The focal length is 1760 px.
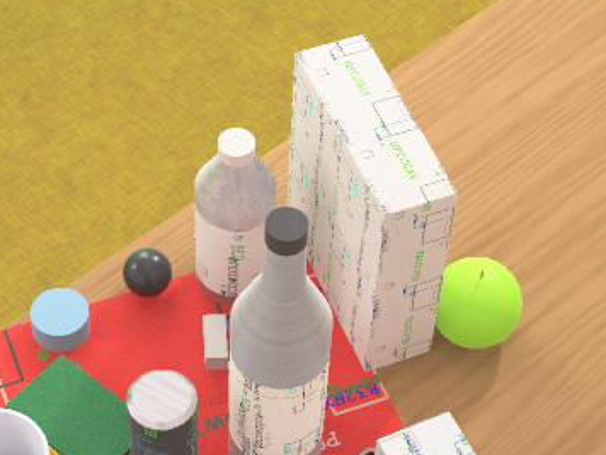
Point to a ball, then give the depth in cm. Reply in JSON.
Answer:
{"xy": [147, 273], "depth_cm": 149.8}

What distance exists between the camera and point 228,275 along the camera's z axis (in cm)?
149.1

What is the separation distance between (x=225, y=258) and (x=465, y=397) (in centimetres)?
23.4

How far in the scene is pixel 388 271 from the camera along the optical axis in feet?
4.538

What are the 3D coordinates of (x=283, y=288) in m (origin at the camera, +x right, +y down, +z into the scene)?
(-0.014, 0.043, 1.238)

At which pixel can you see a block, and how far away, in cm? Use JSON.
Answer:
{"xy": [215, 341], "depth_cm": 148.3}

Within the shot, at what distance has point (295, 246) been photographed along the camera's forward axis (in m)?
1.202

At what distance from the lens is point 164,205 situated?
2478mm

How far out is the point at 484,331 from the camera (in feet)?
4.811

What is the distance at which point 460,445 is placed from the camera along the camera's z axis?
136.7 centimetres

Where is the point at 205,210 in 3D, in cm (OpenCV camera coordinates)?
(-8.0, -1.4, 143.8)

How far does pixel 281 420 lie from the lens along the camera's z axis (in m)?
1.335

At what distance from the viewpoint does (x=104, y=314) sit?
1.517 metres
